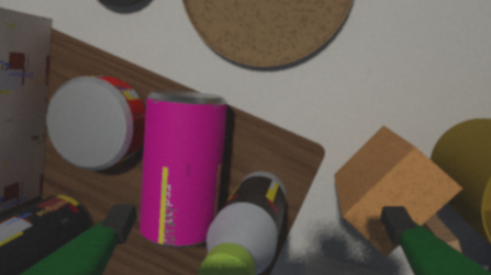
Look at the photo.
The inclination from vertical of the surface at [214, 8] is 90 deg.
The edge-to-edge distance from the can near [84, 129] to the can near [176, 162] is 1.6 cm.
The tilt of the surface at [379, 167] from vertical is 0 deg.
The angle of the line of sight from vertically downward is 15 deg.
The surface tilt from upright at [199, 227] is 41 deg.
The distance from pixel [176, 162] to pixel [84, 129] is 10.4 cm.
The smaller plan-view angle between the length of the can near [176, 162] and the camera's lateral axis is 85 deg.
